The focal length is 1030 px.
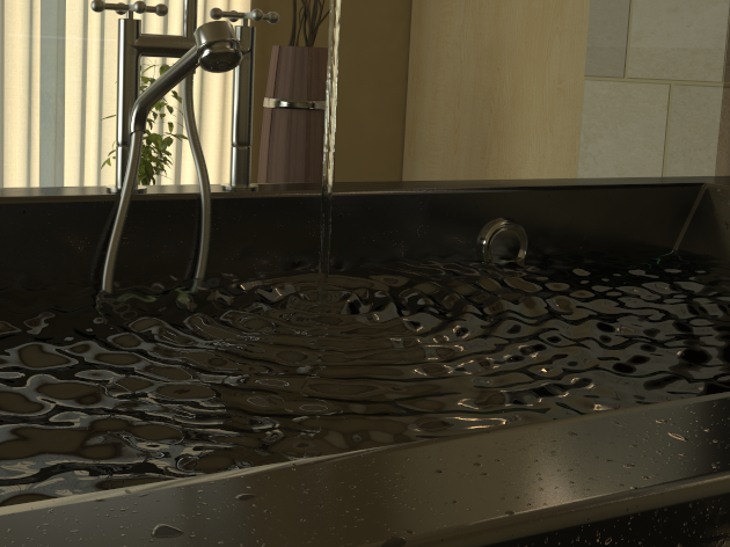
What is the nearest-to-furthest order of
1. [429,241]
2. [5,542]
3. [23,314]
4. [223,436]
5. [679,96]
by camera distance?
[5,542] < [223,436] < [23,314] < [429,241] < [679,96]

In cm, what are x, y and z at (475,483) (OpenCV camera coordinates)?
(5, 9, 46)

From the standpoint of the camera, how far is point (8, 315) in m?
1.12

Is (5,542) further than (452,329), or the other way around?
(452,329)

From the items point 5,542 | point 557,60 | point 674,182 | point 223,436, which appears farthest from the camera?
point 557,60

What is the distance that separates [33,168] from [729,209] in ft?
7.72

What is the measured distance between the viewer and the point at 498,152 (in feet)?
11.7

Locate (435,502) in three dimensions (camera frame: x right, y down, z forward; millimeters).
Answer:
(29, 96, 442)

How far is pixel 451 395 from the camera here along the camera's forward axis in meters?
0.94

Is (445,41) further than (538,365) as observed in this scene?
Yes

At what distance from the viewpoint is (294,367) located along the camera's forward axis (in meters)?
1.01

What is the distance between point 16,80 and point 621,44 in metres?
1.91

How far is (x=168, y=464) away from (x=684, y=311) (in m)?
0.80

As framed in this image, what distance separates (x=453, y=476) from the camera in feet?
1.54

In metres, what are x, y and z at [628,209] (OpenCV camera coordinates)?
(0.45, -0.11, 1.76)

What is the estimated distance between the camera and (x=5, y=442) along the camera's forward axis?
0.77 meters

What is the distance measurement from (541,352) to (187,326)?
1.27ft

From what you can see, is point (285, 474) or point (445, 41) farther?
point (445, 41)

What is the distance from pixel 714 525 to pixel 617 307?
0.86 m

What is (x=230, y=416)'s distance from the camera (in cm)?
86

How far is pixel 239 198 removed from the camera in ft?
4.58

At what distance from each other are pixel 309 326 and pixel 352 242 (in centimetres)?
36

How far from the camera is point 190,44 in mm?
1347
